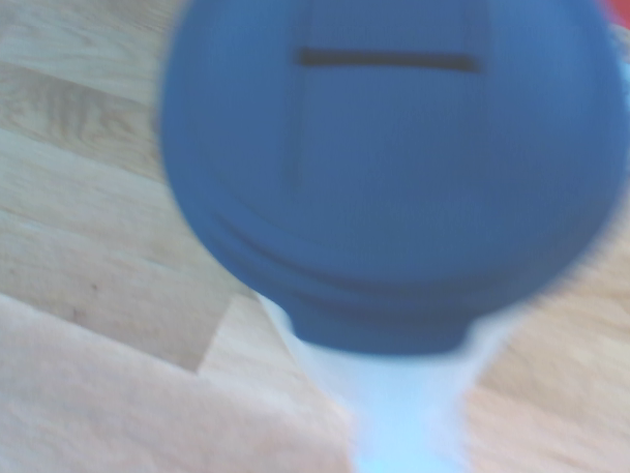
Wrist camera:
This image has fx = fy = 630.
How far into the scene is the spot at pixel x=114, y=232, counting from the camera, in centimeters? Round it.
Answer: 40 centimeters from the camera.
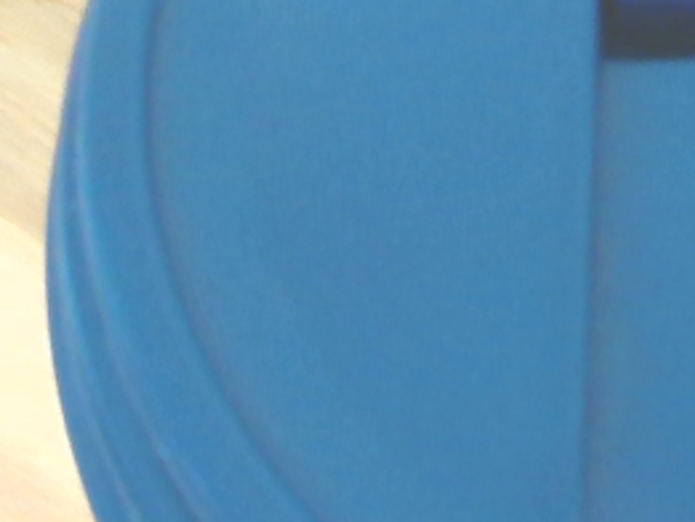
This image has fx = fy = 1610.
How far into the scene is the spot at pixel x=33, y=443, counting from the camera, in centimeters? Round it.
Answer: 52 centimeters from the camera.
